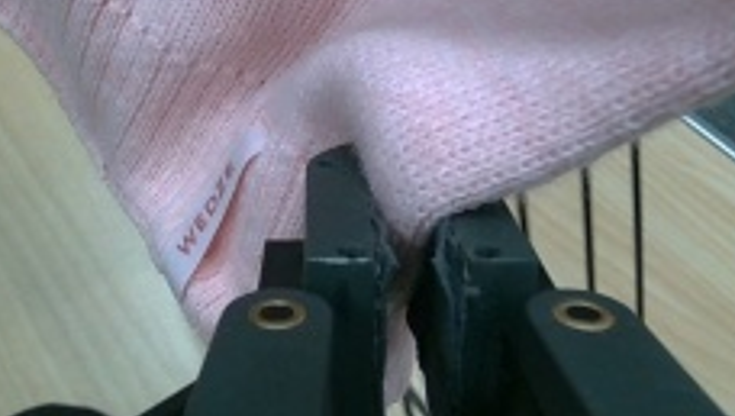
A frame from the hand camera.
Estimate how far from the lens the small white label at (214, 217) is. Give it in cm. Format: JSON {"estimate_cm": 15.1}
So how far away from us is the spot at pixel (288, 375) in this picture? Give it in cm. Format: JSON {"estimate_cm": 6.2}
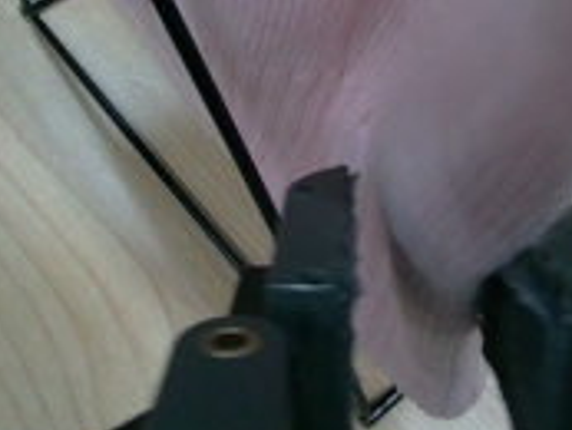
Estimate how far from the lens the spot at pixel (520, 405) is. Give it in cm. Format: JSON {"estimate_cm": 8.3}
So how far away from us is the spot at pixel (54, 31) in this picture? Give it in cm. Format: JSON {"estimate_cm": 26.5}
